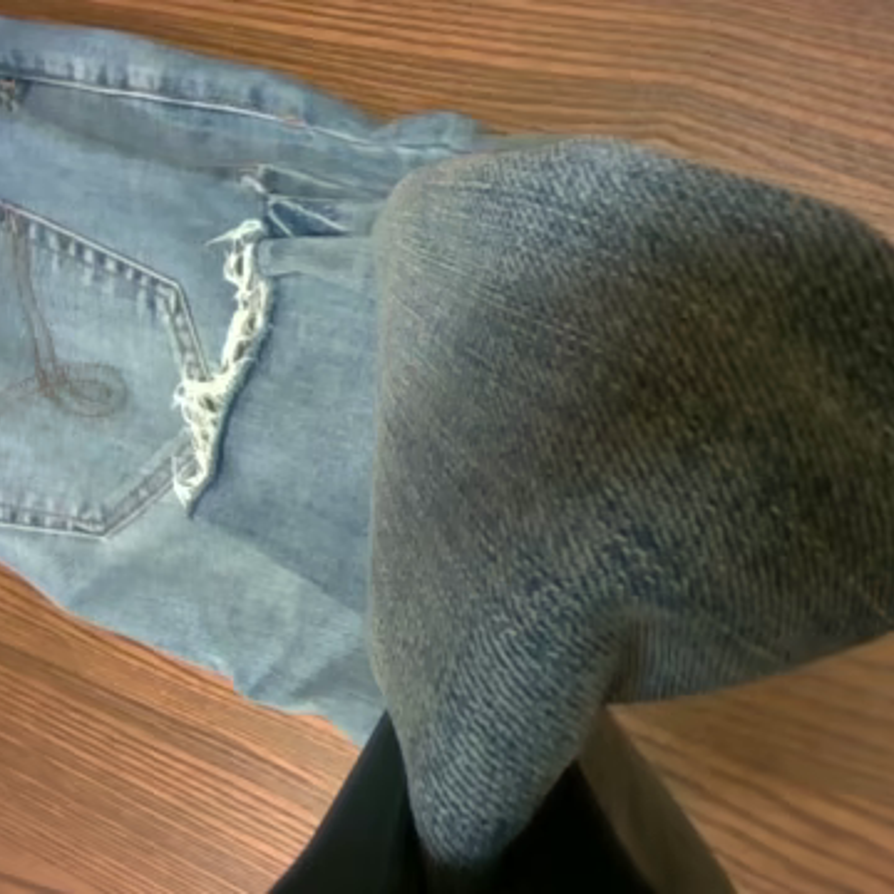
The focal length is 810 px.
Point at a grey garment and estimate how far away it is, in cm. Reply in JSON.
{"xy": [728, 455], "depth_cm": 6.9}
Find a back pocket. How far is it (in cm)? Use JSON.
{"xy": [21, 430], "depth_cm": 34.0}
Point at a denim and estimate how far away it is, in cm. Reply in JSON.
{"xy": [497, 433], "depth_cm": 7.6}
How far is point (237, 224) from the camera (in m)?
0.315
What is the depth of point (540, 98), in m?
0.298
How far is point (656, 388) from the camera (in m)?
0.070
